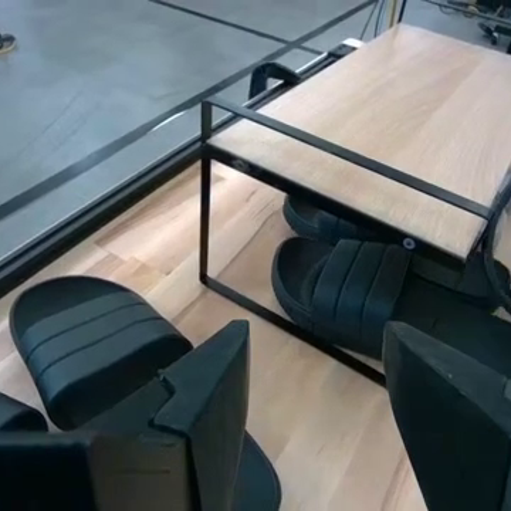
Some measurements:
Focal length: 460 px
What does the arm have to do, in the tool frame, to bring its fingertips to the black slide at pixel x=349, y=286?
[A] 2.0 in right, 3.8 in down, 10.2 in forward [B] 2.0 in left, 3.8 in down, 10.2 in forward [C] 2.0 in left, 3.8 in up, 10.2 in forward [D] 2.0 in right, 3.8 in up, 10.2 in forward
[A] 2.0 in right, 3.8 in down, 10.2 in forward
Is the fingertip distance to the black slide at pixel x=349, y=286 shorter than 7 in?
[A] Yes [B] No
[B] No
